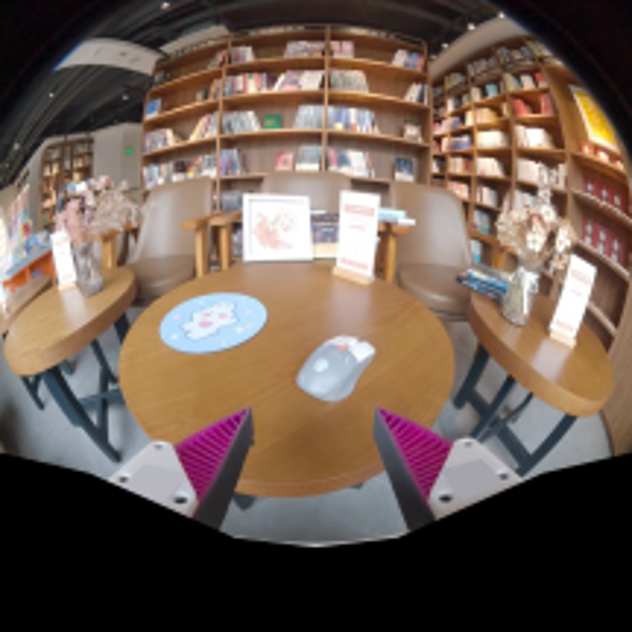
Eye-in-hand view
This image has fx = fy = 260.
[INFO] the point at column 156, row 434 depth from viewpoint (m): 0.223
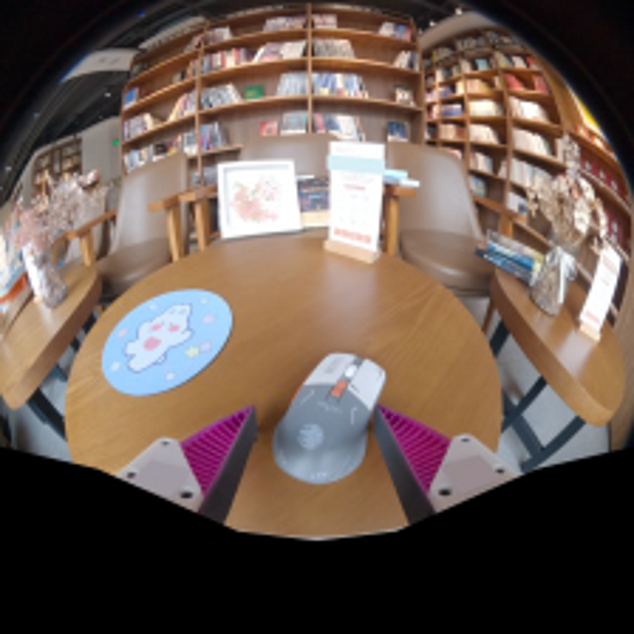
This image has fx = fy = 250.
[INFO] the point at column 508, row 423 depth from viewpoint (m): 0.382
